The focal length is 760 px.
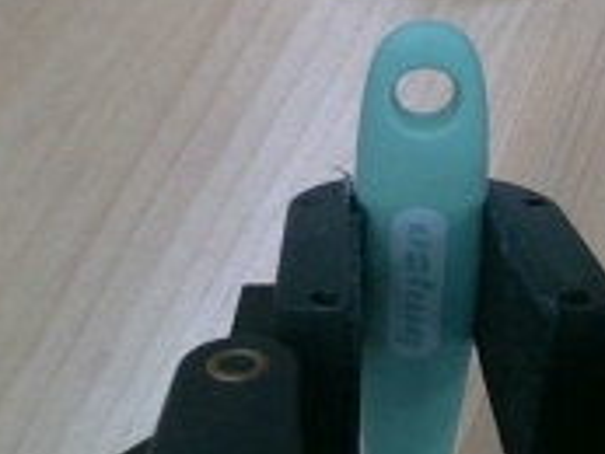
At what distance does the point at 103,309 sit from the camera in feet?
0.73

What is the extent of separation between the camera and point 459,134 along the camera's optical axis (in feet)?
0.29

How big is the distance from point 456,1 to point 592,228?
7.7 cm

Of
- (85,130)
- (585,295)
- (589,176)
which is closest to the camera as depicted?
(585,295)

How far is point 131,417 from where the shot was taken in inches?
8.62

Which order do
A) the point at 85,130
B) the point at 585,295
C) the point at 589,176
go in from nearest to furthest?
the point at 585,295, the point at 589,176, the point at 85,130

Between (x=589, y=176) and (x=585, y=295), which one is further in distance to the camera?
(x=589, y=176)

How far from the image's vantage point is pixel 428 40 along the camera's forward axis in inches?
3.35

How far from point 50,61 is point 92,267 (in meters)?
0.07

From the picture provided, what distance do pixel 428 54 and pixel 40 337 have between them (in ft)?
0.57

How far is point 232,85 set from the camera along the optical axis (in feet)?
0.74

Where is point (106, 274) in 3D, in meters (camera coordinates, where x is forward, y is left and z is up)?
(0.224, 0.057, -0.014)

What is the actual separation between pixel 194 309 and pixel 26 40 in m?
0.10

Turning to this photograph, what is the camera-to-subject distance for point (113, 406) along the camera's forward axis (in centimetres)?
22.0

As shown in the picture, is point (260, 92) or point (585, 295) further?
point (260, 92)

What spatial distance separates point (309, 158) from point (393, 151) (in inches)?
5.24

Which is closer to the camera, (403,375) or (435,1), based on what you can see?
(403,375)

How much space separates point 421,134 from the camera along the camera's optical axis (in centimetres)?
8.7

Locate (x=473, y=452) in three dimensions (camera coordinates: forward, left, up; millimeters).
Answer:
(205, -47, -61)

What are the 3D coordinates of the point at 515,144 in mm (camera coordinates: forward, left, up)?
(213, -61, 24)

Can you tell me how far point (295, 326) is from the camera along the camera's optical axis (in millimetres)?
76

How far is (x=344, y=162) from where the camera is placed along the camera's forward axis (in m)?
0.22

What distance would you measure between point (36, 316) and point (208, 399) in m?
0.17
